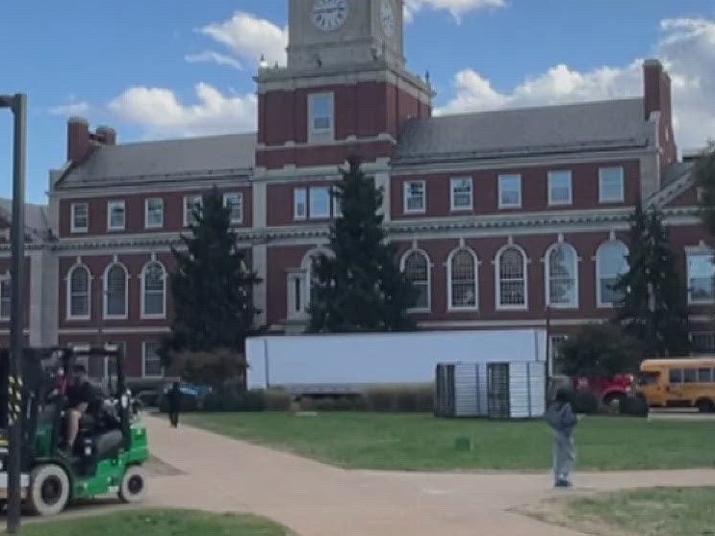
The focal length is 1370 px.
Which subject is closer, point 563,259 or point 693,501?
point 693,501

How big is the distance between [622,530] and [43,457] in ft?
24.2

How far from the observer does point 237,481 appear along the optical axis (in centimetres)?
2254

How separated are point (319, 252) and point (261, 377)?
654 inches

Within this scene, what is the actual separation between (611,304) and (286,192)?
19854mm

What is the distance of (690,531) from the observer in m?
15.1

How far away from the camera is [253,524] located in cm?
1584

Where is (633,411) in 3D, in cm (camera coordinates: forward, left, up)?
(5376, -1080, -561)

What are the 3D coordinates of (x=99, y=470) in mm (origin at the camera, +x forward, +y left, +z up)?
(18212, 3449, -2701)

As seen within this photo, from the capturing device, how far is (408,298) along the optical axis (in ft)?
241

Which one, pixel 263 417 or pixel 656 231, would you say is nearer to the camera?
pixel 263 417

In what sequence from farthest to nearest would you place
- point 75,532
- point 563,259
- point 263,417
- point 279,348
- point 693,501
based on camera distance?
1. point 563,259
2. point 279,348
3. point 263,417
4. point 693,501
5. point 75,532

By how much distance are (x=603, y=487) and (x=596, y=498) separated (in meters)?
2.26

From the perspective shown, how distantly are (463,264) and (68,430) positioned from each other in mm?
58254

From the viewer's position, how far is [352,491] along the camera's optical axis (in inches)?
818

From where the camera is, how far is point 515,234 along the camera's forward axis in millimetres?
74055

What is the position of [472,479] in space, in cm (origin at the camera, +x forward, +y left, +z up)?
(2304, -192, -356)

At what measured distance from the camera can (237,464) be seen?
2651 centimetres

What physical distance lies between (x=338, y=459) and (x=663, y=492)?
9.01 meters

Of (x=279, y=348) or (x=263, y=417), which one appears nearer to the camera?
(x=263, y=417)

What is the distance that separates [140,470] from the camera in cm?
1994

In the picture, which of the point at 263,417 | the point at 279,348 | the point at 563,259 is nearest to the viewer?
the point at 263,417

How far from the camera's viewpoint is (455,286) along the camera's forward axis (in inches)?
2965
